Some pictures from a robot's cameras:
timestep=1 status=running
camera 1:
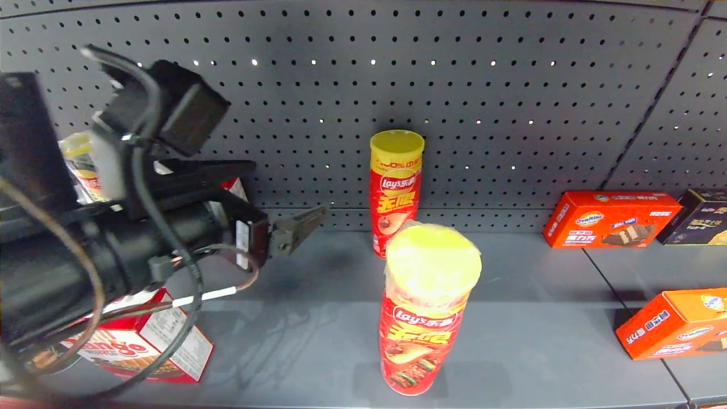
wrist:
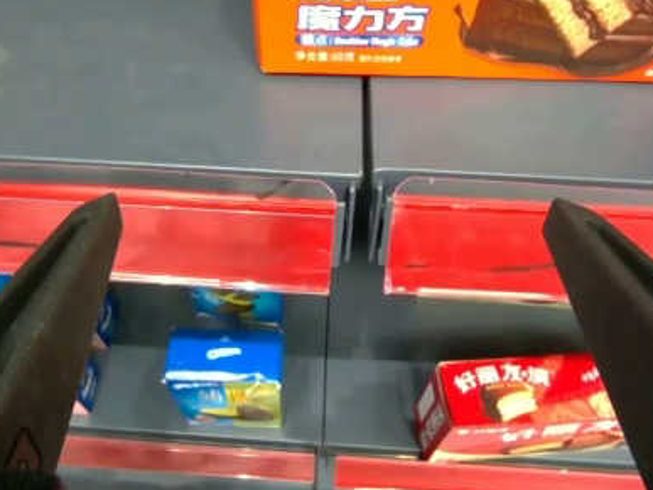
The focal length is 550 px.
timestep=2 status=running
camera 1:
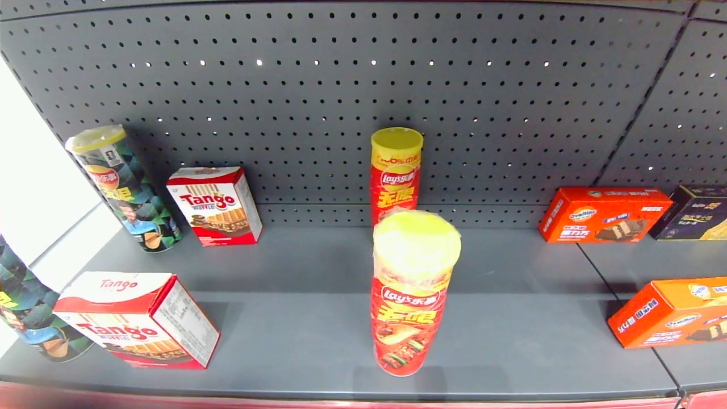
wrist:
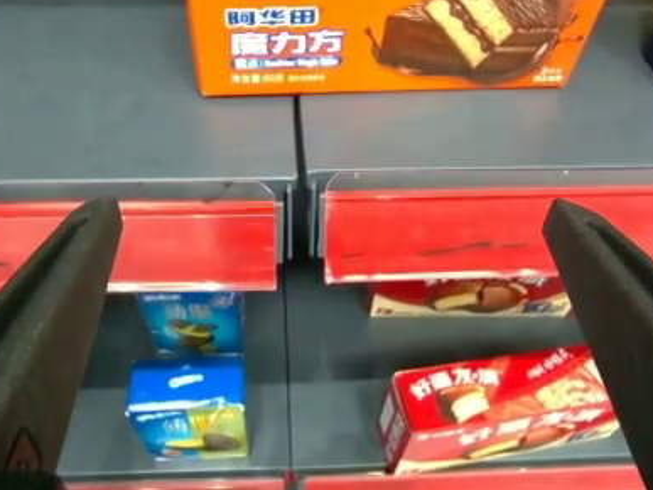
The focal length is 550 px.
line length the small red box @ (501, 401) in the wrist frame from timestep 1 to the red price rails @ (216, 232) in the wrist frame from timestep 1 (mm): 353
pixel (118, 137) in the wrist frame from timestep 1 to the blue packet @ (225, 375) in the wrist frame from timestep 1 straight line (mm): 290
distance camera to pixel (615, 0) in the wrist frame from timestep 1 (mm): 206
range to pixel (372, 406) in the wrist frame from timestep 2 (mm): 599
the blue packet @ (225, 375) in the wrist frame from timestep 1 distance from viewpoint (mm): 460
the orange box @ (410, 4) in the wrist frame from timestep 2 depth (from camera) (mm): 234
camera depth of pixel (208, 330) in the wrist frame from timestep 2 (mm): 563
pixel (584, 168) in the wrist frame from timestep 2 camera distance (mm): 242
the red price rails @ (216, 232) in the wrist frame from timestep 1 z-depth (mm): 213
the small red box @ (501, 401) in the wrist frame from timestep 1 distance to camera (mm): 476
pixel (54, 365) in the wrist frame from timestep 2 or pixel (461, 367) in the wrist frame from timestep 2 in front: pixel (54, 365) in the wrist frame from timestep 2
